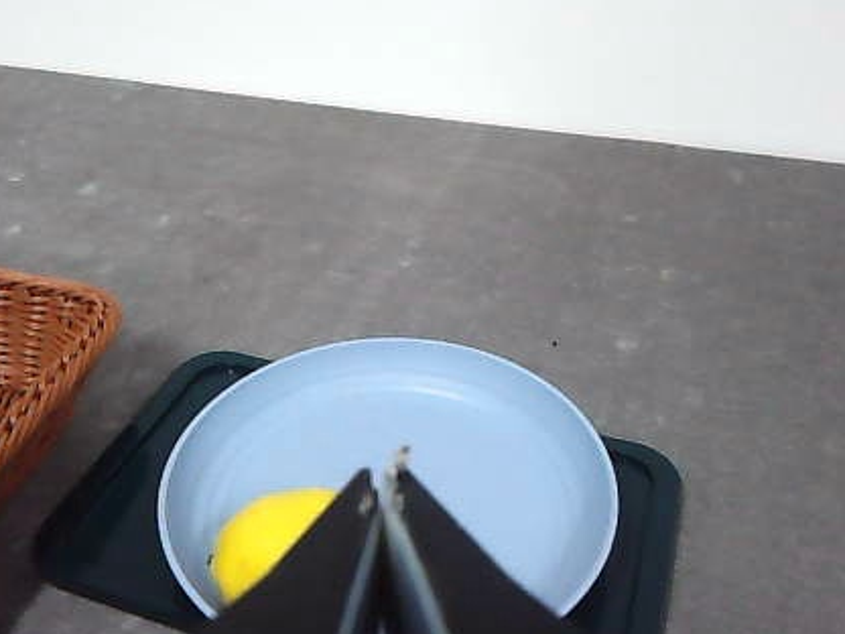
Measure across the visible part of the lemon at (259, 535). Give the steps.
Physical size ≈ 4.9 cm
Endpoints: (215, 579), (307, 488)
Size in the image = √((307 − 215)² + (579 − 488)²) = 129 px
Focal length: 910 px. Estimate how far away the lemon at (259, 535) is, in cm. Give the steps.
Depth = focal length × physical size ÷ size in the image = 910 × 4.9 ÷ 129 = 34.6 cm
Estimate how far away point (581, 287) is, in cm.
58.0
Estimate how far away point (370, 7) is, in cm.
76.3
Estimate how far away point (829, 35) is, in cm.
66.8
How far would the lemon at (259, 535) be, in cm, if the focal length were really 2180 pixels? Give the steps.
Depth = focal length × physical size ÷ size in the image = 2180 × 4.9 ÷ 129 = 82.8 cm
